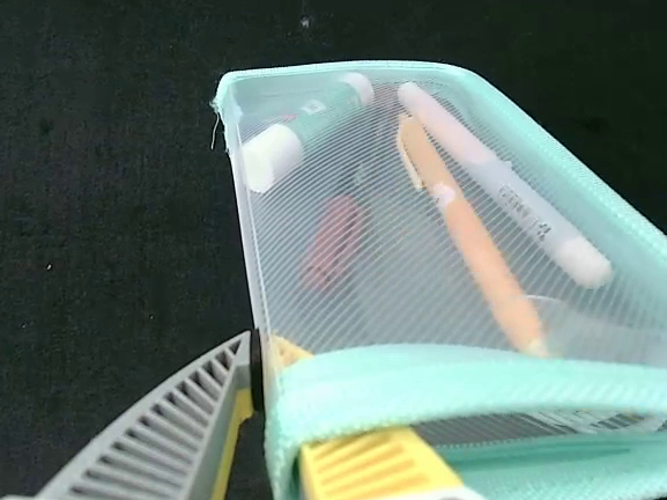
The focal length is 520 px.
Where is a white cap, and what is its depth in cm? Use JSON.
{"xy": [586, 265], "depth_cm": 18.6}
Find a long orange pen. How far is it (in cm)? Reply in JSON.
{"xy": [513, 311], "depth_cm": 18.4}
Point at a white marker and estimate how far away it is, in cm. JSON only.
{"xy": [555, 234], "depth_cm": 19.6}
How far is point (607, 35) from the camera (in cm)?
29.4
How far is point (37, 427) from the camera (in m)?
0.24
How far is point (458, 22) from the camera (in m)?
0.29
